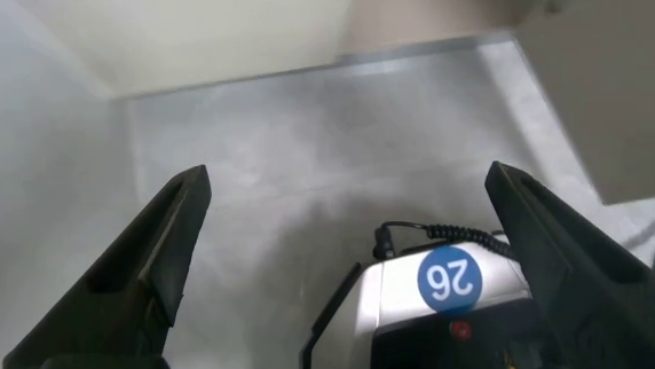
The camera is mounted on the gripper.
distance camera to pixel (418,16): 28.4 in
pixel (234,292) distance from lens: 29.0 in
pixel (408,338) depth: 20.4 in
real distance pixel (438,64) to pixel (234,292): 25.7 in
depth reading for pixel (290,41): 22.2 in
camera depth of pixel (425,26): 28.3 in
